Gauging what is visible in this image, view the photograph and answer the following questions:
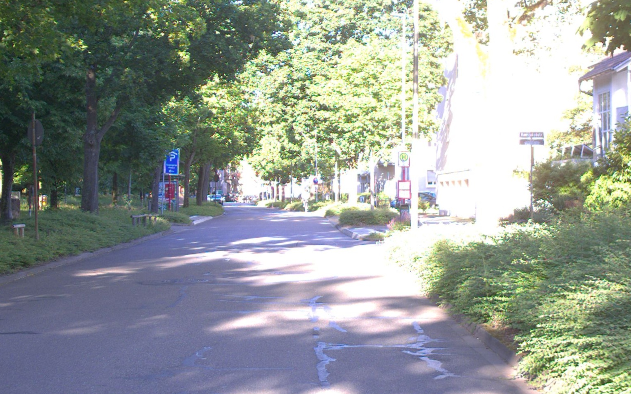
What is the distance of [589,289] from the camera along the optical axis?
37.4ft

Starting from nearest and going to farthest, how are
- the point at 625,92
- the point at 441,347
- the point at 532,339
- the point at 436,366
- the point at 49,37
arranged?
the point at 532,339 < the point at 436,366 < the point at 441,347 < the point at 49,37 < the point at 625,92

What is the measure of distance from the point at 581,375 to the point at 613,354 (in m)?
1.21

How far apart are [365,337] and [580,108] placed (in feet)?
192

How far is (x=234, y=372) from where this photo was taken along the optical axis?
12038 millimetres

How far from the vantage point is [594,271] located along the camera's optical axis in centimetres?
1187

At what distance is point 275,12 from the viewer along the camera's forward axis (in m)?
43.7

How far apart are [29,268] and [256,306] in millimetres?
9246

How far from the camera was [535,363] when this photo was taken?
34.4ft

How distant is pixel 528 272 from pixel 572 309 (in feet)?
12.0

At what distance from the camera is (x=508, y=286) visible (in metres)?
13.8

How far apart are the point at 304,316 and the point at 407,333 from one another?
2279 millimetres

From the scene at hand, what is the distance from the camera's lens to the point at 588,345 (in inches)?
403

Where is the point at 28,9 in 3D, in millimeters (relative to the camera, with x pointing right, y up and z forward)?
(-5692, 3701, 28059)

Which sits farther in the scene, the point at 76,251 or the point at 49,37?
the point at 76,251

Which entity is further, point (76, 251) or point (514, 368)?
point (76, 251)

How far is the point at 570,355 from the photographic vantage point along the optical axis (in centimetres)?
1037

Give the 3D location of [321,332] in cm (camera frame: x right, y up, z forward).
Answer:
(6, -148, 1560)

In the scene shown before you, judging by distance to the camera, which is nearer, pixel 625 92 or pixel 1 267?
pixel 1 267

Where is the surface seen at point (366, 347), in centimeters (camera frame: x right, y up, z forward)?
(51, -150, 1412)

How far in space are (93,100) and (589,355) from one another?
43232mm

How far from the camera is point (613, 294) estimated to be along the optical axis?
10.8 metres

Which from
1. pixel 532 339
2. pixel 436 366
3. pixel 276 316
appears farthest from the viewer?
pixel 276 316
